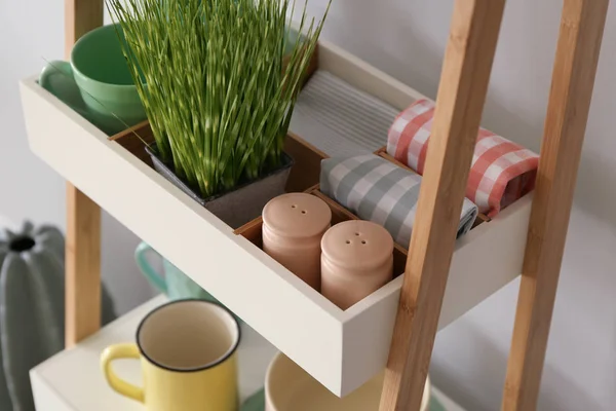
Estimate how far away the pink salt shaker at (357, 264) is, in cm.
100.0
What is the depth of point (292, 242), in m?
1.029
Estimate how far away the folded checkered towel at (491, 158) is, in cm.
106.7
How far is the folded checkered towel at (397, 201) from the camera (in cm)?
105.5
